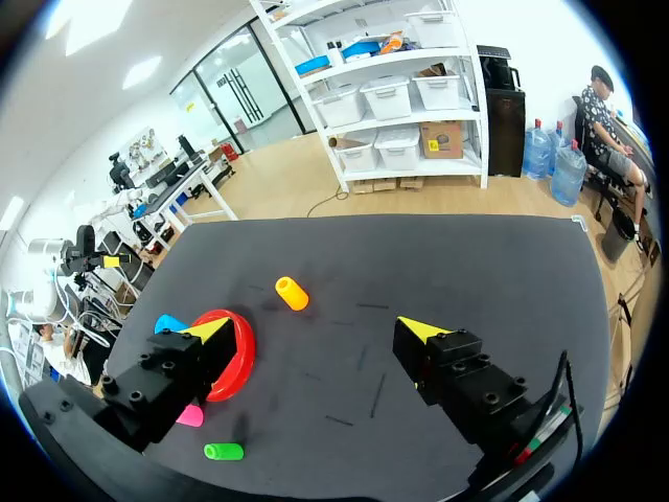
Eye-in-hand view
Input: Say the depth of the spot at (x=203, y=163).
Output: 1665 millimeters.
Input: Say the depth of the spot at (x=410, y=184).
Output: 1438 millimeters.
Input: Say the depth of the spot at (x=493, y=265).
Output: 251 millimeters.
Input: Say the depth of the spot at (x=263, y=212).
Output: 2093 millimeters.
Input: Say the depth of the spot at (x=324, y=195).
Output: 1870 millimeters.
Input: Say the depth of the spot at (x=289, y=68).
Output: 1108 millimeters.
